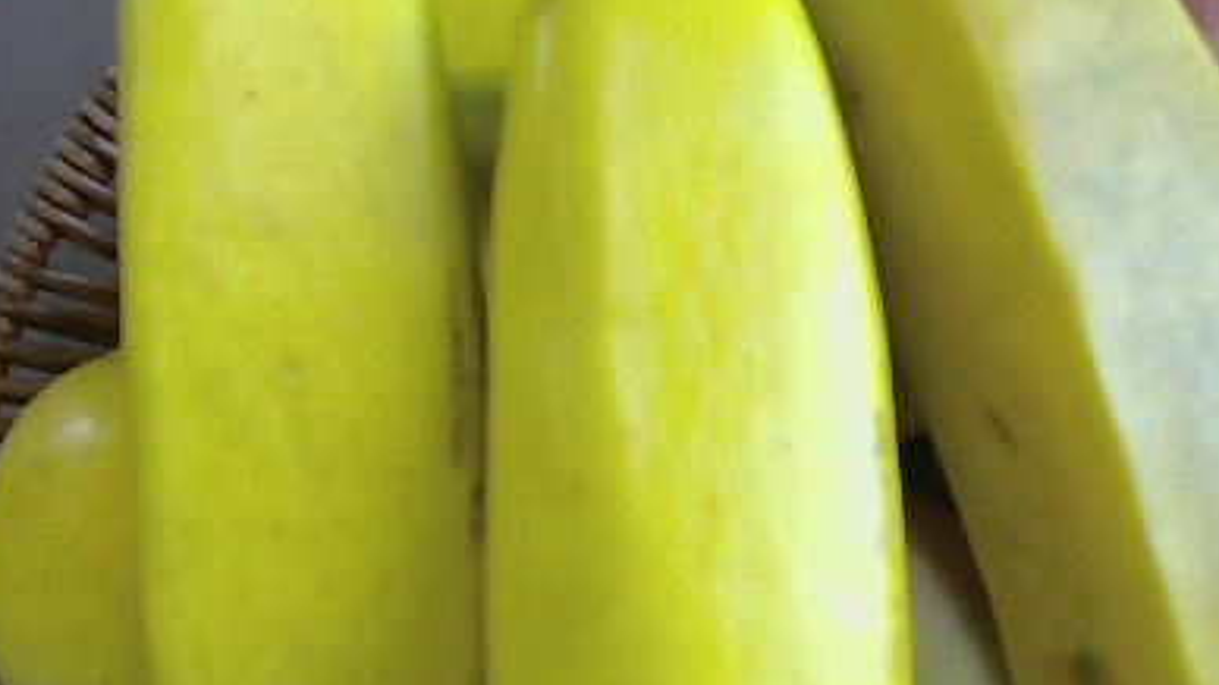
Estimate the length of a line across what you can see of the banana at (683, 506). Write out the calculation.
True size ≈ 3.9 cm
Edge pixels: (487, 512), (895, 501)
Size in pixels = √((895 − 487)² + (512 − 501)²) = 408 px
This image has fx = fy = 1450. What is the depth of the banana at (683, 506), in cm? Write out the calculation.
Depth = focal length × true size ÷ size in pixels = 1450 × 3.9 ÷ 408 = 13.9 cm
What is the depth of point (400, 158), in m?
0.151
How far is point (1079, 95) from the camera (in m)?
0.144
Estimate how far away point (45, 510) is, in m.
0.180
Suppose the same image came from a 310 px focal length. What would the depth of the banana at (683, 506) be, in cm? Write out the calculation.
Depth = focal length × true size ÷ size in pixels = 310 × 3.9 ÷ 408 = 3.0 cm
